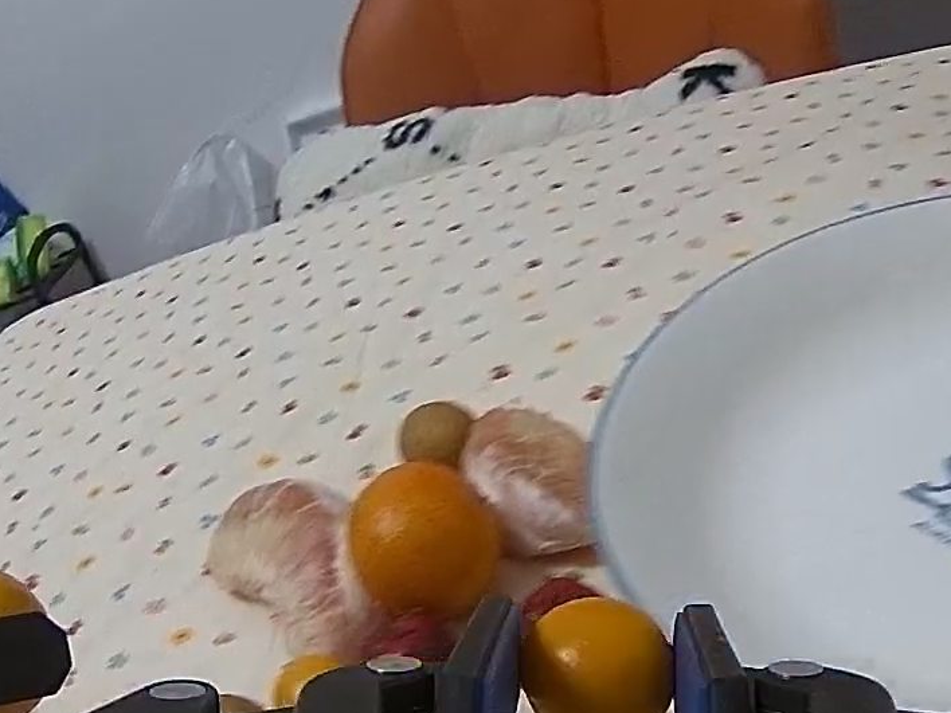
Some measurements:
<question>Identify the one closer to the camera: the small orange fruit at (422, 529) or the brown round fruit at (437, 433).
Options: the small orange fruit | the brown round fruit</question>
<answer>the small orange fruit</answer>
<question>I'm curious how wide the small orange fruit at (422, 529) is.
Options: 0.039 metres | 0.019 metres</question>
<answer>0.039 metres</answer>
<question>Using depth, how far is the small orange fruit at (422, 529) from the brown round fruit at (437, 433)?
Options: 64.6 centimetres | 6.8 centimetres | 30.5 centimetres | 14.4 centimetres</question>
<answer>6.8 centimetres</answer>
